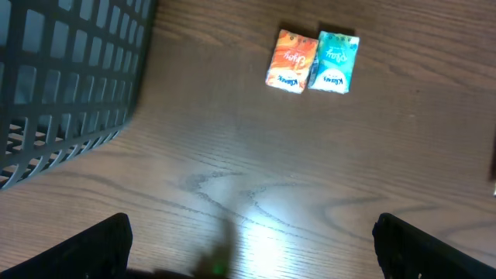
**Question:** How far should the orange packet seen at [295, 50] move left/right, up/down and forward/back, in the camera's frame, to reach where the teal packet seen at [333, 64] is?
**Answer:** 0.048 m right / 0.020 m down / 0.005 m back

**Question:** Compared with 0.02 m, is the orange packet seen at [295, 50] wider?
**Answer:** yes

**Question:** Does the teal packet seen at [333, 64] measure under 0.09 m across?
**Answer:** yes

